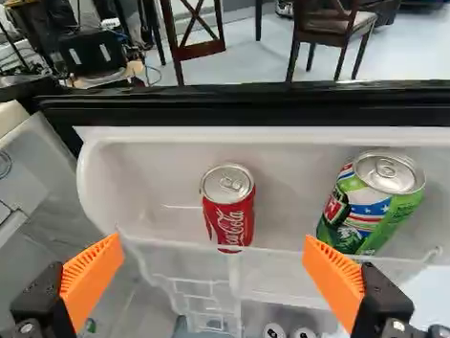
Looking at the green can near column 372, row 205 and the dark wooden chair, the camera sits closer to the green can.
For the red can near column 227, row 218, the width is 0.051m.
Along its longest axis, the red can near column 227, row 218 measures 0.092m.
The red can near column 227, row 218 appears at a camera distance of 0.225m.
